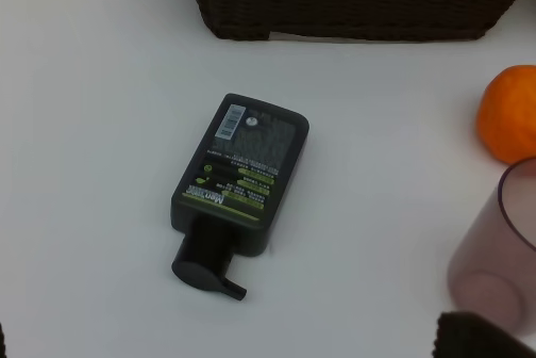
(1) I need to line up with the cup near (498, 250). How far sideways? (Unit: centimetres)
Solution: Right: 15.6 cm
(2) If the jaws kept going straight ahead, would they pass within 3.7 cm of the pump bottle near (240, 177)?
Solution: Nope
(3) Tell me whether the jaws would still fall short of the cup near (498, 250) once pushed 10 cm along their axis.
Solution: Yep
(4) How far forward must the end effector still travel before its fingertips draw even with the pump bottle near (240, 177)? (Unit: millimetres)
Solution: About 281 mm
